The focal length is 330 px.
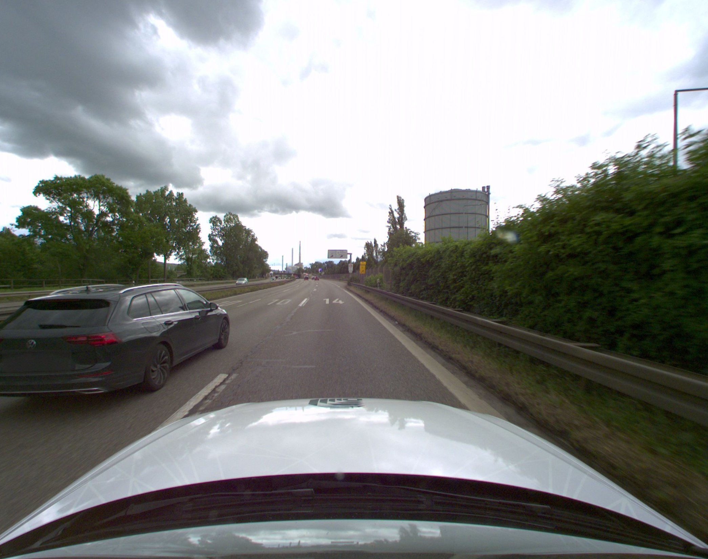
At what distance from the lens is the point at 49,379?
2.72 m

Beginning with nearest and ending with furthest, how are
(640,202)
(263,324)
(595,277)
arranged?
(640,202), (595,277), (263,324)

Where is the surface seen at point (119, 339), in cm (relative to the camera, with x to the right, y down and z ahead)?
(-270, 68, 359)

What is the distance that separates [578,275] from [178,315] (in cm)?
594

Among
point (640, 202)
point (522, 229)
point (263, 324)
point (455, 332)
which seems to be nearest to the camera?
point (640, 202)

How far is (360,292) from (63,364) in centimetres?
2299

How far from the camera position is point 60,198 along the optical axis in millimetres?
35459

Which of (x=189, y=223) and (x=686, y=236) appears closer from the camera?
(x=686, y=236)

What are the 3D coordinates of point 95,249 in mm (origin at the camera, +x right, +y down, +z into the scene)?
(-34252, -3900, 40835)

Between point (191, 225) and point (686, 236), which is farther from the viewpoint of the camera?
point (191, 225)

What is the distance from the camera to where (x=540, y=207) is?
510 centimetres

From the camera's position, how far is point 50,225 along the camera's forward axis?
1432 inches

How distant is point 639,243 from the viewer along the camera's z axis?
3568 millimetres

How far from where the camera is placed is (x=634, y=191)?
12.4 ft

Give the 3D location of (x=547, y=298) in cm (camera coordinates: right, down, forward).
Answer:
(292, 29, 525)

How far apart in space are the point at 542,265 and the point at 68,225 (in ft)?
172

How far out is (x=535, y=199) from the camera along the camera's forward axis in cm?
494

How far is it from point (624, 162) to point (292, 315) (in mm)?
10681

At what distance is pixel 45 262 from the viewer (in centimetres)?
4188

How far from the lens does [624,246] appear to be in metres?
3.89

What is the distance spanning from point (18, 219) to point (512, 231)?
174ft

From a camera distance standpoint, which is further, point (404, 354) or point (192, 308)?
point (404, 354)

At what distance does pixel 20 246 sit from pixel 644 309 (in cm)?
5082
